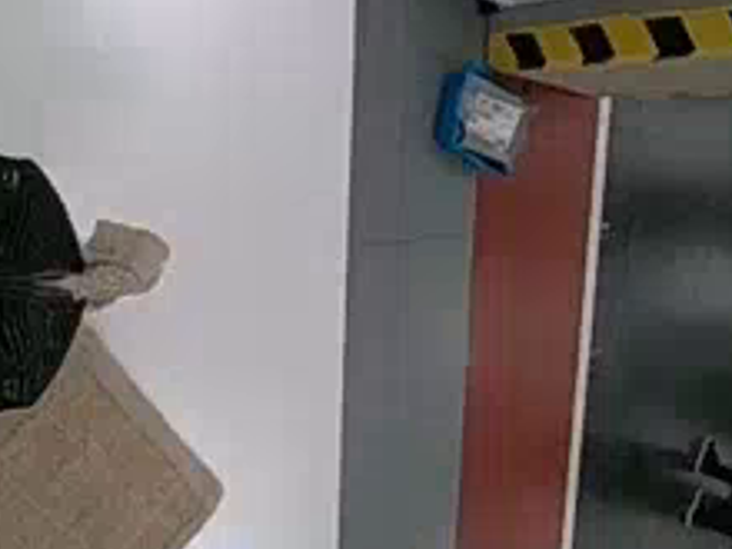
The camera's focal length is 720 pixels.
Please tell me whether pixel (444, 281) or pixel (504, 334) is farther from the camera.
pixel (504, 334)
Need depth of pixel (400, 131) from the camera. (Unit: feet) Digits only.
6
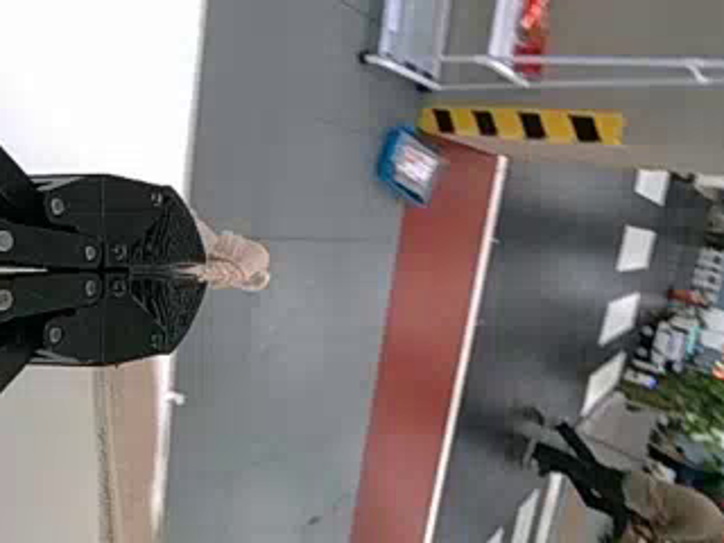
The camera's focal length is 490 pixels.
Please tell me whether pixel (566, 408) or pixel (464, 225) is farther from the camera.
pixel (566, 408)
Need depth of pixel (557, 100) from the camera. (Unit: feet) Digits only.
6
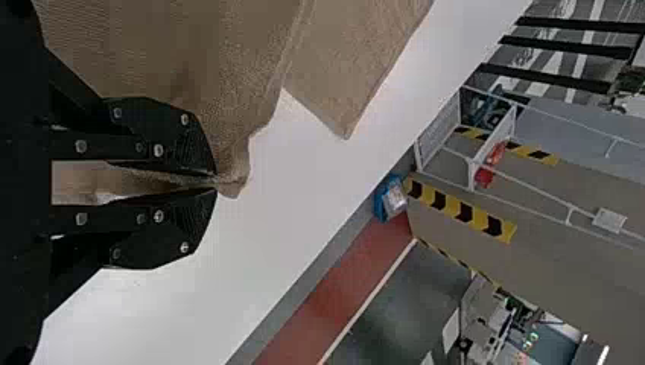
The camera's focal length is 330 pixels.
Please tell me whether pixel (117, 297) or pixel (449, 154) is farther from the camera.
pixel (449, 154)
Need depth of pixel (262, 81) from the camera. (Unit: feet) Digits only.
1
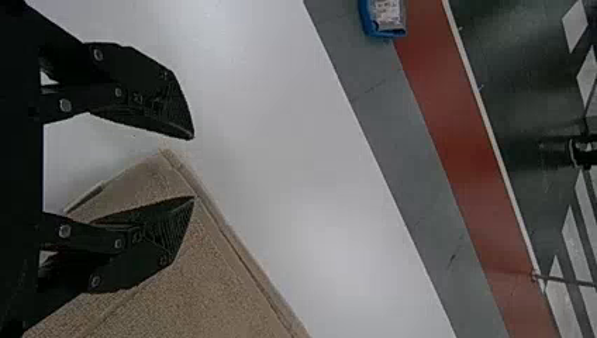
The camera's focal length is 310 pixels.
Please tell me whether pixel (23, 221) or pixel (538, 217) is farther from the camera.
pixel (538, 217)
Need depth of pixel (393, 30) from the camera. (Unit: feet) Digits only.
6
